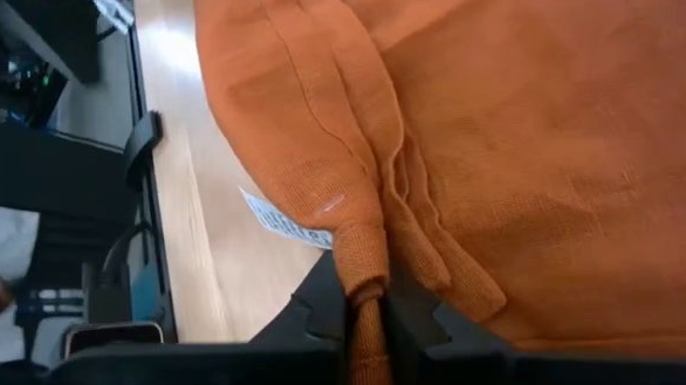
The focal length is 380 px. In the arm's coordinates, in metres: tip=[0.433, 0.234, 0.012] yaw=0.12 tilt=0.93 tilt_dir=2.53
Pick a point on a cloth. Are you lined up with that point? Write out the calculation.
Cloth: pixel (359, 251)
Spot straight below the gripper: (398, 264)
Error right in the picture ≈ 0.013 m (as if seen from straight overhead; perspective puts the point's pixel left of the landing spot)
Error up in the picture ≈ 0.001 m
Picture right, in the arm's axes = (cos(yaw), sin(yaw)) = (cos(0.12), sin(0.12)) = (0.993, 0.120)
Picture up, in the arm's axes = (-sin(yaw), cos(yaw)) = (-0.120, 0.993)
Move = error right × picture right + error up × picture up = 0.013 × (0.993, 0.120) + 0.001 × (-0.120, 0.993) = (0.013, 0.003) m
Goal = tip + move = (0.433, 0.234) + (0.013, 0.003) = (0.446, 0.237) m
Distance to move = √(0.013² + 0.003²) = 0.013 m
Lined up (within 0.02 m)? 0.013 < 0.02, so yes
